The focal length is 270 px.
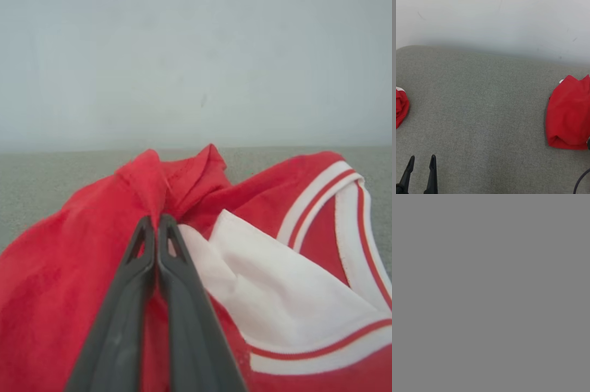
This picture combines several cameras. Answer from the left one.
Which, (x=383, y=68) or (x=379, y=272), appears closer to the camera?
(x=379, y=272)

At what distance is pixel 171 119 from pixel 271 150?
0.655 feet

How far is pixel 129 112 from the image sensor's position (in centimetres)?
44.1

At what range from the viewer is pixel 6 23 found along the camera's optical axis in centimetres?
36.1

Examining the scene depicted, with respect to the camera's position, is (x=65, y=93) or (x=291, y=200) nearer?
(x=291, y=200)

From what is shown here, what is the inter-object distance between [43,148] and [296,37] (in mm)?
476

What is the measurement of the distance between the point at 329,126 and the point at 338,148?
0.14 m

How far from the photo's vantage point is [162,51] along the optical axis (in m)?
0.37

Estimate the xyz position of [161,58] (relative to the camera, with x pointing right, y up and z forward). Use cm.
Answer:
(-5.0, 19.9, 37.9)

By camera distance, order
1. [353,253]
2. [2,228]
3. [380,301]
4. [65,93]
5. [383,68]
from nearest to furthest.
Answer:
[380,301] < [353,253] < [2,228] < [383,68] < [65,93]

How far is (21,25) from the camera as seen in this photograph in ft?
1.19

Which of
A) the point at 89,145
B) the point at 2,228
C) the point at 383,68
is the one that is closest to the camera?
the point at 2,228

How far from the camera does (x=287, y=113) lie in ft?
1.37

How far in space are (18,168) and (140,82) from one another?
0.716 ft

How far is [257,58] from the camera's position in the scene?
0.37 meters

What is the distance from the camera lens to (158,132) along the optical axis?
46.2cm

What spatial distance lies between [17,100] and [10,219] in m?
0.32

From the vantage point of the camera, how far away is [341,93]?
0.39 m

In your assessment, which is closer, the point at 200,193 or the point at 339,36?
the point at 200,193

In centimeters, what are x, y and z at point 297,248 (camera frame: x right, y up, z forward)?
(6.5, -3.4, 17.8)

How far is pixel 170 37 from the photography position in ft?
1.18

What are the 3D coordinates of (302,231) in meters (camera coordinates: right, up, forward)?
(0.069, -0.023, 0.182)

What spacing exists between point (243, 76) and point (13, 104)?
40.8cm
